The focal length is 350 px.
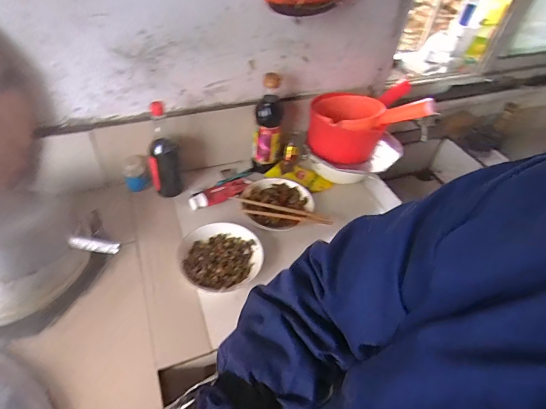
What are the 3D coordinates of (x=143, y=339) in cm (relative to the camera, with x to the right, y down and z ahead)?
(-23.5, 24.4, 63.1)

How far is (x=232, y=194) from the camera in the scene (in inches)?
34.15

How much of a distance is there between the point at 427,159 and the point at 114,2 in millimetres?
1139

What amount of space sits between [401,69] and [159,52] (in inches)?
37.88

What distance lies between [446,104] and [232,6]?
0.88 m

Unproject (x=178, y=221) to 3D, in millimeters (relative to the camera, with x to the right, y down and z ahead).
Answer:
(-221, 41, 813)

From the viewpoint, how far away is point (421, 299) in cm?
25.9

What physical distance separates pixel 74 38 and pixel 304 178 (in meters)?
0.62

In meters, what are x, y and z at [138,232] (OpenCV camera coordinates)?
(-0.302, 0.063, 0.772)

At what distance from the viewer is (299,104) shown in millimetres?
930

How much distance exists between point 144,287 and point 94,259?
11.7 cm

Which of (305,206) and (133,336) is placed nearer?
(133,336)

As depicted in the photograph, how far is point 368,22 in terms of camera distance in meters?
0.82

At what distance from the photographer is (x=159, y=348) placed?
0.61 m

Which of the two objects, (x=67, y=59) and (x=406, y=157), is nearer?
(x=67, y=59)

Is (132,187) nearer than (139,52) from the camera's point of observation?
No

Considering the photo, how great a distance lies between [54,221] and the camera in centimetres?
67.9

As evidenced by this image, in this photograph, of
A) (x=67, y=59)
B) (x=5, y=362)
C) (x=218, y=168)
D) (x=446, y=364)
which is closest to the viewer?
(x=446, y=364)

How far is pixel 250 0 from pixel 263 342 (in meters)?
0.61

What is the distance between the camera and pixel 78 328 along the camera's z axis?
0.63 m

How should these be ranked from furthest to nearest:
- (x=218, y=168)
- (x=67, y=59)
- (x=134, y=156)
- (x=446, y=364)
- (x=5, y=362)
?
(x=218, y=168) → (x=134, y=156) → (x=67, y=59) → (x=5, y=362) → (x=446, y=364)

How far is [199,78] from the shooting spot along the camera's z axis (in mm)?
787

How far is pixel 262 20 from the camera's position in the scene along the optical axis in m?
0.71
